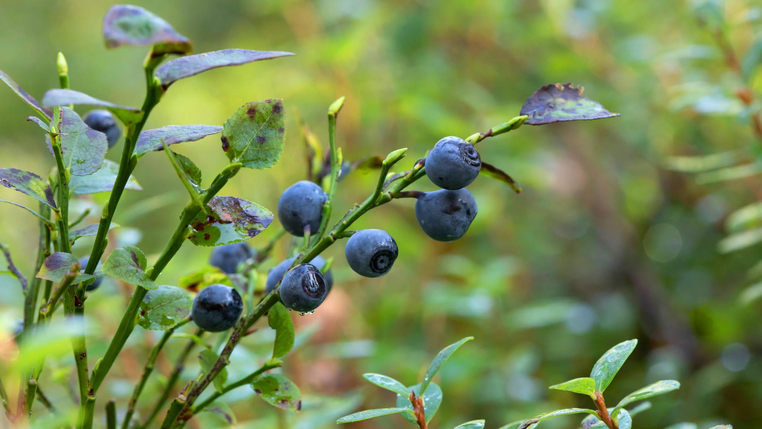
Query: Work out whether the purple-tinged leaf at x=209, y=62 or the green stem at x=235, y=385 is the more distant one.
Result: the green stem
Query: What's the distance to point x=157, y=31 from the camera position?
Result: 0.095 m
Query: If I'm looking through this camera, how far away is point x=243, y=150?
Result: 0.118 m
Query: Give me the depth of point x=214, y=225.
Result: 0.118 m
